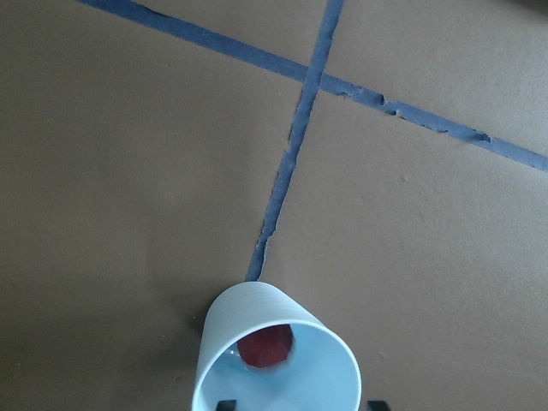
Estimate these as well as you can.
<question>Depth estimate for the spot at x=431, y=396, please. (in inches) Format: JSON</question>
<answer>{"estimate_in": 11.6}</answer>
<question>I'm wondering how far the spot at x=259, y=313 is from the spot at x=419, y=241. (in inches) Format: JSON</question>
<answer>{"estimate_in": 5.6}</answer>
<question>closer to camera: the spot at x=409, y=319 or the spot at x=368, y=27? Format: JSON</question>
<answer>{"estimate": "spot at x=368, y=27"}</answer>
<question>the depth at the spot at x=280, y=241 (inches)? Format: JSON</question>
<answer>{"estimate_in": 9.9}</answer>
<question>Tell me the distance from the viewpoint to the spot at x=259, y=313. (in inches) Format: JSON</question>
<answer>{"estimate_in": 7.3}</answer>
<question>Give an estimate of the distance between the spot at x=437, y=116 and the spot at x=280, y=241. (in inches) Format: JSON</question>
<answer>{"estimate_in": 5.2}</answer>
